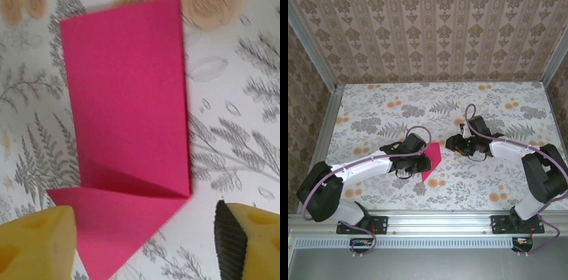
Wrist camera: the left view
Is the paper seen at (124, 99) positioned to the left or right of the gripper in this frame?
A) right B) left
B)
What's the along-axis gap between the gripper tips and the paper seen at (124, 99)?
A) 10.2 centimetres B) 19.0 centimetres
A)
